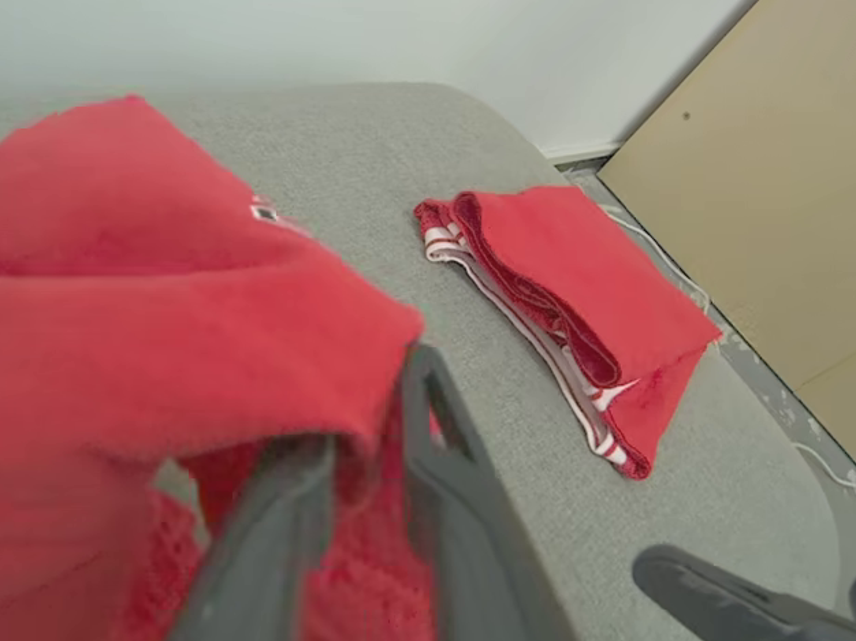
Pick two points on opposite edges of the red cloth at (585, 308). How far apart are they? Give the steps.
Physical size ≈ 17.2 cm
Opposite edges: (486, 192), (675, 412)
Apparent size = √((675 - 486)² + (412 - 192)²) = 290 px
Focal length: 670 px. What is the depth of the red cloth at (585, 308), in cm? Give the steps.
Distance from the camera = focal length · physical size / apparent size = 670 · 17.2 / 290 = 39.7 cm
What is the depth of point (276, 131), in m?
0.416
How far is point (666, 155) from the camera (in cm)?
123.7
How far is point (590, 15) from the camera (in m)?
0.844
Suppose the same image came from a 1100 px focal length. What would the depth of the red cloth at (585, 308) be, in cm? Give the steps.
Distance from the camera = focal length · physical size / apparent size = 1100 · 17.2 / 290 = 65.2 cm
